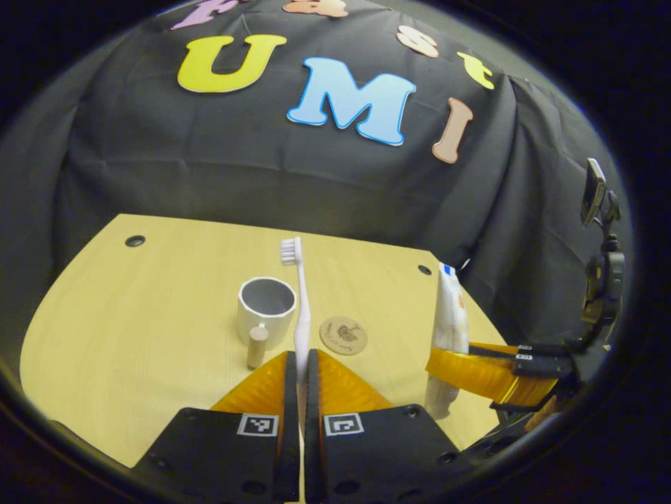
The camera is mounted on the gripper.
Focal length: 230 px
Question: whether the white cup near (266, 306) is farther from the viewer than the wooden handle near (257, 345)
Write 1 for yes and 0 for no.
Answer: 1

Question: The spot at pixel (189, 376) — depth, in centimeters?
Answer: 22.0

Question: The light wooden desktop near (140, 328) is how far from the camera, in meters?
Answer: 0.246

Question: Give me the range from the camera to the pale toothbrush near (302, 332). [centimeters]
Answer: 14.2

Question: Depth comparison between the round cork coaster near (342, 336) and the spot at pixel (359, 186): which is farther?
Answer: spot at pixel (359, 186)

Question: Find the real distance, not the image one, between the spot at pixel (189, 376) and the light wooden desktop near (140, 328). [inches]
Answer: 5.3

